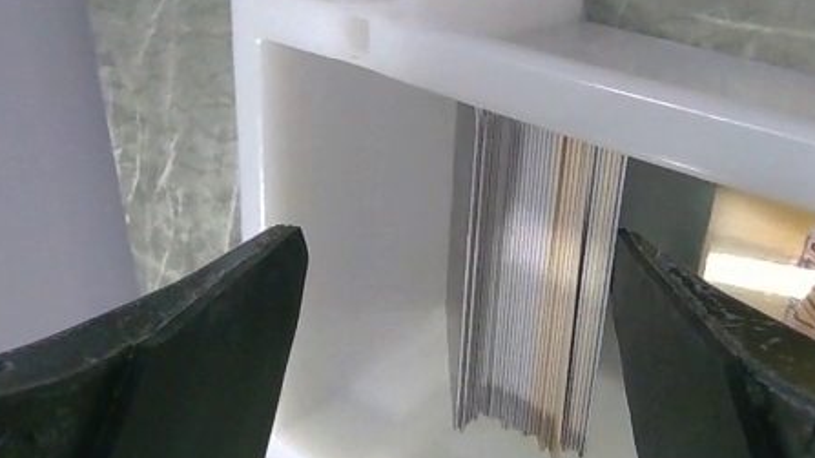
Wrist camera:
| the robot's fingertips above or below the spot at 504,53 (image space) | below |
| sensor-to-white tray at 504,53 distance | 11 centimeters |
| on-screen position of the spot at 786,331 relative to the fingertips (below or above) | below |
